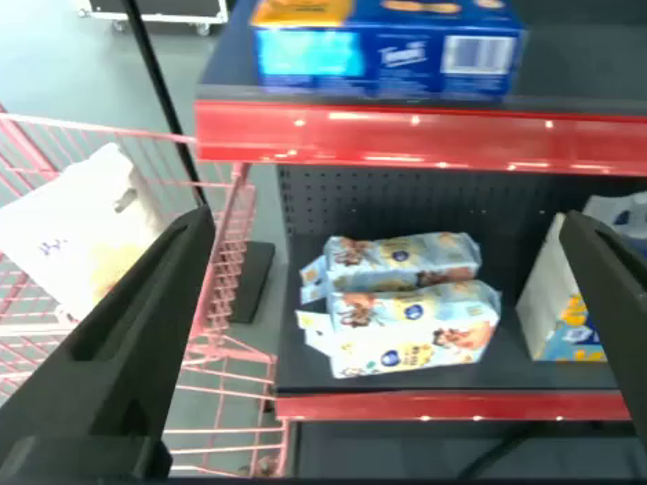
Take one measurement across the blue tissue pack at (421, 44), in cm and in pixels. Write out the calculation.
Physical span ≈ 14.8 cm
Endpoints: (257, 44), (520, 44)
Span in pixels = 520 - 257 = 263 px
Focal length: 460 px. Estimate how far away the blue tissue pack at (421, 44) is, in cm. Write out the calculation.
Depth = focal length · physical span / span in pixels = 460 · 14.8 / 263 = 25.9 cm
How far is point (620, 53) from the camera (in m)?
0.350
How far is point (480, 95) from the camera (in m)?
0.277
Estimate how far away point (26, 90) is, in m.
2.021
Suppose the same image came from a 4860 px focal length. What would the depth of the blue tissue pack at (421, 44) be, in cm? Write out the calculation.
Depth = focal length · physical span / span in pixels = 4860 · 14.8 / 263 = 273.5 cm
